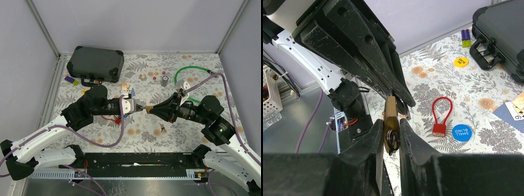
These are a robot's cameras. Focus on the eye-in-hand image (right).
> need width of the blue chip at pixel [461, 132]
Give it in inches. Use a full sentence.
The blue chip at pixel [461, 132] is approximately 2 inches in width.
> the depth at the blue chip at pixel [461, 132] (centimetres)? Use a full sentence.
The depth of the blue chip at pixel [461, 132] is 47 centimetres.
